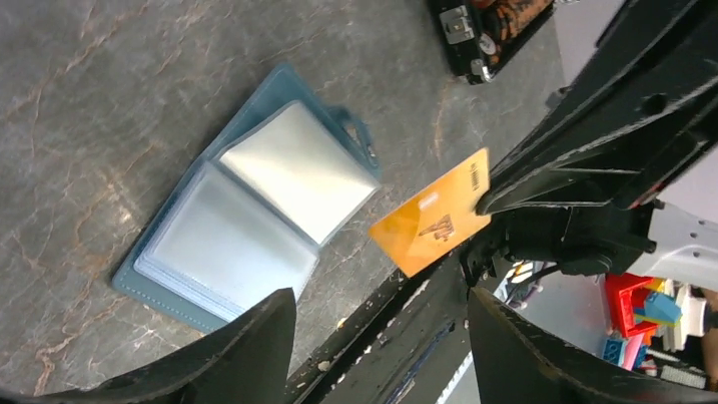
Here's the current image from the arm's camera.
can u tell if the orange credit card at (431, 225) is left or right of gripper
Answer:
Right.
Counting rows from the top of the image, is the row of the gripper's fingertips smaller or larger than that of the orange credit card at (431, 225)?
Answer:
Larger.
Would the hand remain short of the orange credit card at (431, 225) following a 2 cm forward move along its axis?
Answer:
Yes.
